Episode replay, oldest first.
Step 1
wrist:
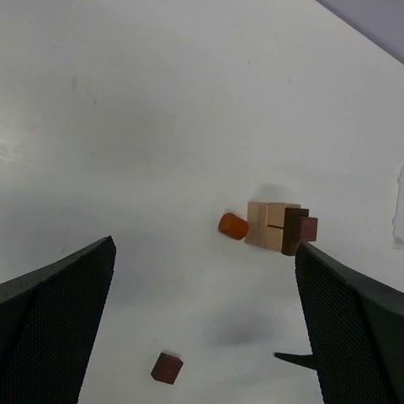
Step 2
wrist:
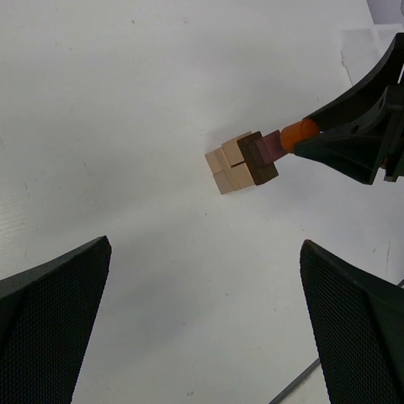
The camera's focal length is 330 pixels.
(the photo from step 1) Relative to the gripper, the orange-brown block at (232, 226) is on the right.
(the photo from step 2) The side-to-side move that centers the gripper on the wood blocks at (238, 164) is 31 mm to the right.
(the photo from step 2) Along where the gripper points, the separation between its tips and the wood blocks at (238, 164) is 218 mm.
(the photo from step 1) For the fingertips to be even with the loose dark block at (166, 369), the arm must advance 20 mm.
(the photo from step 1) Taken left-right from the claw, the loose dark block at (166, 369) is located 57 mm to the left.
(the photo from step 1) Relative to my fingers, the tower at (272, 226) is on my right.
